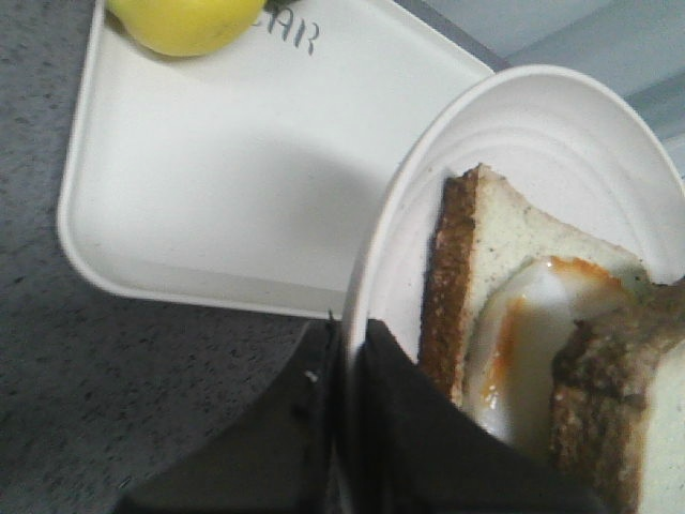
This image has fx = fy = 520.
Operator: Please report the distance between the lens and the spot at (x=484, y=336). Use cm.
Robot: 15.5 cm
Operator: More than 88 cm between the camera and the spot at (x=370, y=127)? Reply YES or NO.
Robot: NO
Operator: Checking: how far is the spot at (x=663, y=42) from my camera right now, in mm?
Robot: 584 mm
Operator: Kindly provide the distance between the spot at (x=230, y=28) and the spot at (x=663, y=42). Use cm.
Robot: 52.9 cm
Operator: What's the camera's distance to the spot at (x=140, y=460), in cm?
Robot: 21.3 cm
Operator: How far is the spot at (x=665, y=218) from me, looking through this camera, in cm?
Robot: 21.5 cm
